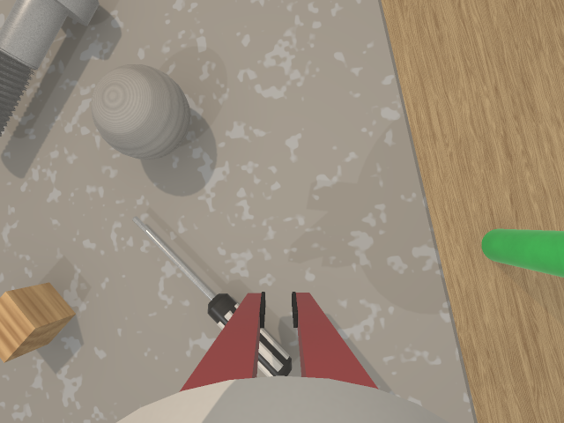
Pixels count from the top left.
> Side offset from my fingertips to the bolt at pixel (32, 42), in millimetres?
Laterally, the bolt at pixel (32, 42) lies away from the gripper tips by 124 millimetres left.
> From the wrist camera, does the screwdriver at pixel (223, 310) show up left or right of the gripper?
In the photo, the screwdriver at pixel (223, 310) is found to the left of the gripper.
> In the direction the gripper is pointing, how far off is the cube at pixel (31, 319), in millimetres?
The approach-axis offset between the TCP and the cube at pixel (31, 319) is 16 millimetres.
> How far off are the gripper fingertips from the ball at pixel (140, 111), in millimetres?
The gap between the jaw tips and the ball at pixel (140, 111) is about 97 millimetres.
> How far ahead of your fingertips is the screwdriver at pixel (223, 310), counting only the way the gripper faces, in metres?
Counting only the direction the gripper points, the screwdriver at pixel (223, 310) is ahead of the jaw tips by 0.011 metres.
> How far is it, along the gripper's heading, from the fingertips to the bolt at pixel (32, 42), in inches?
Moving straight along its axis, the tool tip reaches the level of the bolt at pixel (32, 42) after 2.4 inches.
